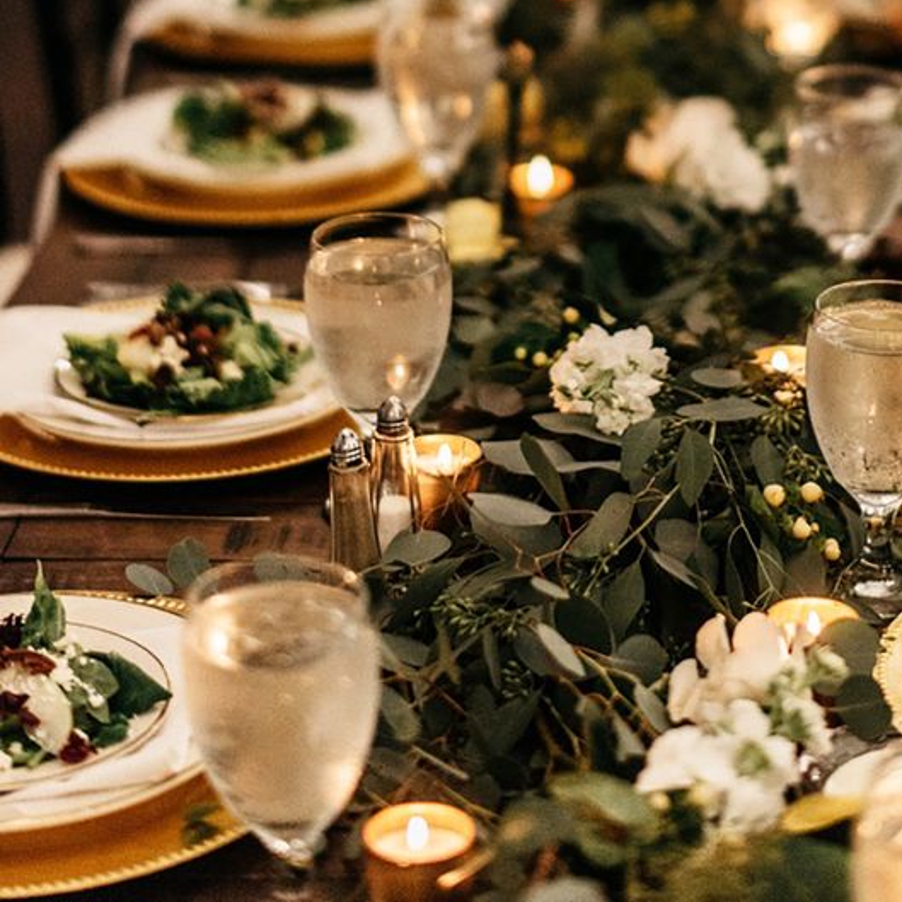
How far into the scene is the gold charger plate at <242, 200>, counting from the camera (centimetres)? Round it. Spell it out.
two hundred fifty-two centimetres
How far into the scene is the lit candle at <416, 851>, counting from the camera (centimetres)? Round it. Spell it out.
one hundred fifty-four centimetres
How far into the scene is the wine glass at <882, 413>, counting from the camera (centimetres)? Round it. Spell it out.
one hundred seventy-six centimetres
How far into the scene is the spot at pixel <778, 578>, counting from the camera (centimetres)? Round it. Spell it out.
one hundred seventy-six centimetres
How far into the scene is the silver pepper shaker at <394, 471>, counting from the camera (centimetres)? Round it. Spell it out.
one hundred eighty centimetres
